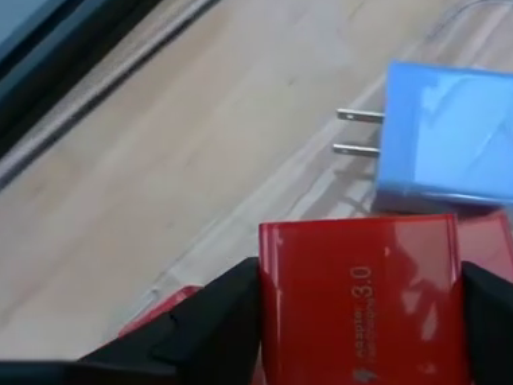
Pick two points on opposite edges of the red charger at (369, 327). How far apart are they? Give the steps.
Physical size: about 4.3 cm
Opposite edges: (262, 328), (464, 327)
Size in the image = sqrt((464 - 262)^2 + (328 - 327)^2) = 202 px
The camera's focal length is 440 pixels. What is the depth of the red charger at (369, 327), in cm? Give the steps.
Distance = focal length * physical size / size in the image = 440 * 4.3 / 202 = 9.4 cm
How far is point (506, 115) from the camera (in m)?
0.137
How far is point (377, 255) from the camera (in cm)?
9.5
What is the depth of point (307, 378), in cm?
9.1
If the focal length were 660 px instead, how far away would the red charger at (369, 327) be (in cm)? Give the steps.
Distance = focal length * physical size / size in the image = 660 * 4.3 / 202 = 14.0 cm
